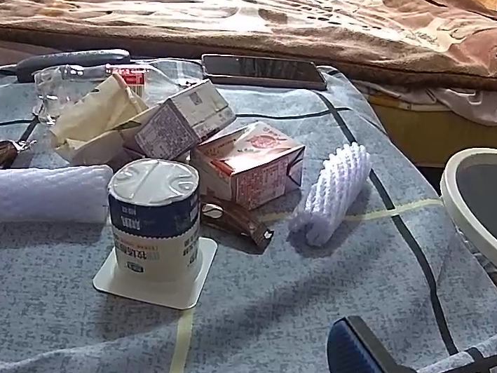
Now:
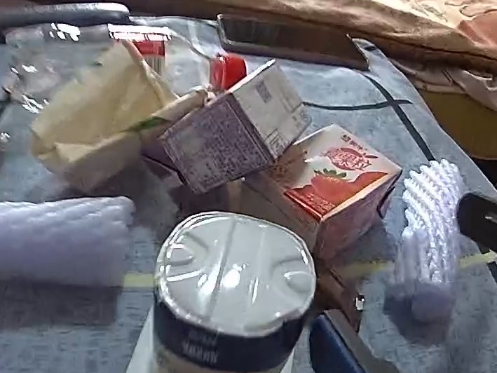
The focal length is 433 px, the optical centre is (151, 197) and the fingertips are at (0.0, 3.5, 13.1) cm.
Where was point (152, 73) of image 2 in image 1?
[133, 95]
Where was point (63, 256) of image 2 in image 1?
[66, 201]
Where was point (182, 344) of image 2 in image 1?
[121, 218]
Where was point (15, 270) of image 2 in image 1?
[36, 212]
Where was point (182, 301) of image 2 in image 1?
[119, 193]
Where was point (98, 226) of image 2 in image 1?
[88, 180]
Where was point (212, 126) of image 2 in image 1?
[161, 121]
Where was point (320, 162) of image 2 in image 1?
[243, 144]
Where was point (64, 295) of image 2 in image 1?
[67, 228]
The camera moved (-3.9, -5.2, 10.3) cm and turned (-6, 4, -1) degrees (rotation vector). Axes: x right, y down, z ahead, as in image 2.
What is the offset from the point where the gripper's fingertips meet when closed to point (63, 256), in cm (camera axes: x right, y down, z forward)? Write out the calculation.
Match in image 1: (66, 201)
Lens distortion: small
Corrected for the turn = (66, 201) rotated by (6, -4, 1) degrees = (34, 153)
Shift in y = 153 - 256 = -103 px
Pixels from centre = 153 - 197 = -44 px
Depth = (focal length * move down - pixels from centre * move ahead) / shift = (433 * (-5.2) - (-44) * 10.3) / (-103) = (-2251.6 - (-453.2)) / (-103) = -1798.4 / (-103) = 17.5 cm
Right of the camera = (x - centre x) * depth / focal length = (63 - 151) * 17.5 / 433 = -3.6 cm
Down from the camera = (y - centre y) * depth / focal length = (256 - 197) * 17.5 / 433 = 2.4 cm
From the fingertips = (right, down, depth) - fingertips = (-3.6, 2.4, 17.5) - (0.0, 3.5, 13.1) = (-3.6, -1.1, 4.4) cm
Is that point where the fingertips would close? no
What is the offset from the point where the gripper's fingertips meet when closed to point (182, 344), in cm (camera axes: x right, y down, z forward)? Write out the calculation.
Match in image 1: (121, 218)
Lens distortion: small
Corrected for the turn = (121, 218) rotated by (6, -4, 1) degrees = (90, 172)
Shift in y = 172 - 344 = -172 px
Pixels from centre = 172 - 197 = -25 px
Depth = (focal length * move down - pixels from centre * move ahead) / shift = (433 * (-5.2) - (-25) * 10.3) / (-172) = (-2251.6 - (-257.5)) / (-172) = -1994.1 / (-172) = 11.6 cm
Right of the camera ~ 0.9 cm
Down from the camera ~ 4.1 cm
From the fingertips = (right, down, depth) - fingertips = (0.9, 4.1, 11.6) - (0.0, 3.5, 13.1) = (0.9, 0.6, -1.5) cm
Is that point where the fingertips would close? yes
